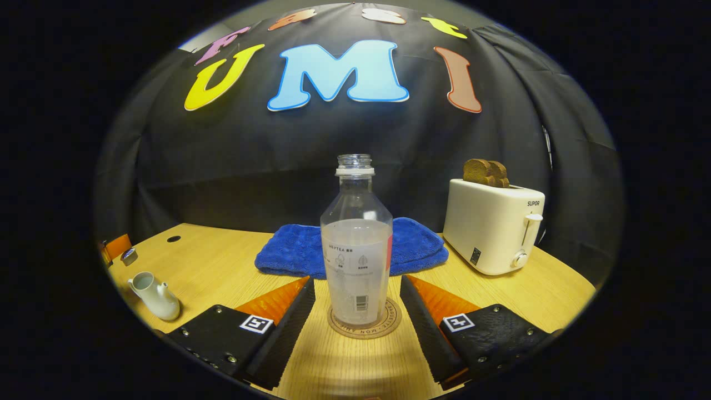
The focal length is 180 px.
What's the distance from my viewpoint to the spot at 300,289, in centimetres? 11.8 centimetres.
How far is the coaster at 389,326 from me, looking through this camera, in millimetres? 157 millimetres.
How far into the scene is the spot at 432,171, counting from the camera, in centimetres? 41.0 centimetres.
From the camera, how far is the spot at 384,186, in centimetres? 41.8 centimetres.
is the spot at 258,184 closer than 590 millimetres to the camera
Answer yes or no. Yes.
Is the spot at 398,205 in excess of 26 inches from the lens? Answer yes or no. No.
